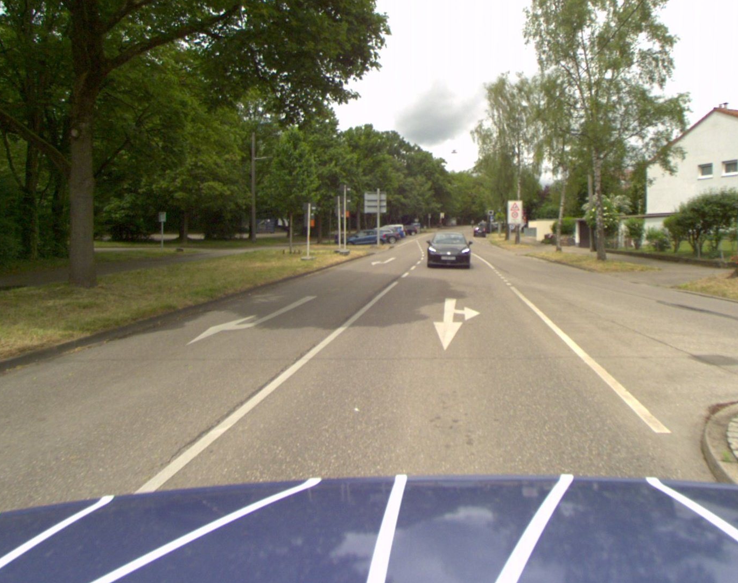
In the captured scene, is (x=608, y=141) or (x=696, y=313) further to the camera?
(x=608, y=141)

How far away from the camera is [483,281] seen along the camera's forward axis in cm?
1589

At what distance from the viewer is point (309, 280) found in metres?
16.5

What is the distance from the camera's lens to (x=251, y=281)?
14.3 m

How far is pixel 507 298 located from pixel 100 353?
8494 mm

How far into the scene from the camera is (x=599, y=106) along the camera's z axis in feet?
62.6

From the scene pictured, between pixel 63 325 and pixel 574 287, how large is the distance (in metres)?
12.6

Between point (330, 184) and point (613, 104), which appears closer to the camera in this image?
point (613, 104)

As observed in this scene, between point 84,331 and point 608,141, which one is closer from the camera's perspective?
point 84,331

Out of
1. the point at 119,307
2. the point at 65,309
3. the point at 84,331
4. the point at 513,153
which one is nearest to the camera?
the point at 84,331

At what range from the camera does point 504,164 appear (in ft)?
138

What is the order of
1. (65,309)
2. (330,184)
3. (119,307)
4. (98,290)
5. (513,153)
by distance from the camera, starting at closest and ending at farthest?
(65,309) → (119,307) → (98,290) → (330,184) → (513,153)

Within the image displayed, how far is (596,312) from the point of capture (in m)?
9.92

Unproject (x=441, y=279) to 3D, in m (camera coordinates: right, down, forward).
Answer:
(2.44, -0.43, 16.04)

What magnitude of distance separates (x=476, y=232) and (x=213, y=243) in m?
41.4

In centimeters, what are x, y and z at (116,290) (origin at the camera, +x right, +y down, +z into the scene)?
(-580, -9, 1193)

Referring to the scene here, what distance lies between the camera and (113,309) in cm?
1016

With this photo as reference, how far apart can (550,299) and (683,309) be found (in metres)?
2.82

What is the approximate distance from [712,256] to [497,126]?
25.3 meters

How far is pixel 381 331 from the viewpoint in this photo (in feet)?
27.7

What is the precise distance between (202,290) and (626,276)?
14085 millimetres

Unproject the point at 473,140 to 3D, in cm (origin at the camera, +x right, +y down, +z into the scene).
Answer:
(1053, -1494, 4645)

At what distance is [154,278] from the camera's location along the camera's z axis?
14.8m
